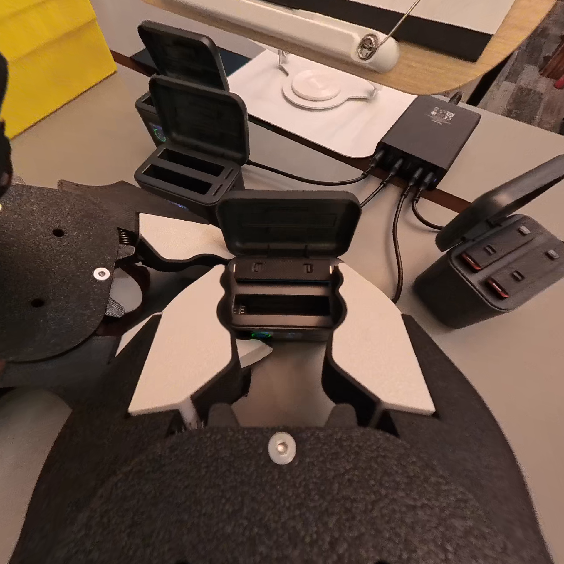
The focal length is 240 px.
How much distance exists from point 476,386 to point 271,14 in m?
0.287

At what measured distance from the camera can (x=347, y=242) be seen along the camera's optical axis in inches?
5.66

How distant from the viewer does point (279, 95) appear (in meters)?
0.298

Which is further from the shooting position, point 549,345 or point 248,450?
point 549,345

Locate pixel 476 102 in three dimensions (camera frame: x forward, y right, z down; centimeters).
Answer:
(104.4, 85.9, -79.2)

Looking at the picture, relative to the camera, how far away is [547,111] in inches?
56.13

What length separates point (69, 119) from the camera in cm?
28.7

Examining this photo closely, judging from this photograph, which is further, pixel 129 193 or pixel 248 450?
pixel 129 193

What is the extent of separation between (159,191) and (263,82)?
24.2 cm

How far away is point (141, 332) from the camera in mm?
82

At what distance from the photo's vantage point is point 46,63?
0.264 m

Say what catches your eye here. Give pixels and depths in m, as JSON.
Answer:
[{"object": "battery", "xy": [282, 270], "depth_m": 0.140}, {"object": "yellow bin", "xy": [45, 61], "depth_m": 0.263}, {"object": "empty open charger", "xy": [189, 180], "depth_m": 0.184}, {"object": "black power hub", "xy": [427, 134], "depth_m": 0.232}]

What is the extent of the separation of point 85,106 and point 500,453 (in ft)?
1.517

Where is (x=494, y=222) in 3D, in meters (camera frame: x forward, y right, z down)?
(0.154, 0.139, -0.039)

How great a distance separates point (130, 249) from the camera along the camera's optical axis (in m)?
0.118

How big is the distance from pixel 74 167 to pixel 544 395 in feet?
1.498

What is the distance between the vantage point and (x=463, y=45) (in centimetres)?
13.5

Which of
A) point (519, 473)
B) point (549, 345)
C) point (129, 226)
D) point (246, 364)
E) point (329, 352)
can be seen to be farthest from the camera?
point (549, 345)
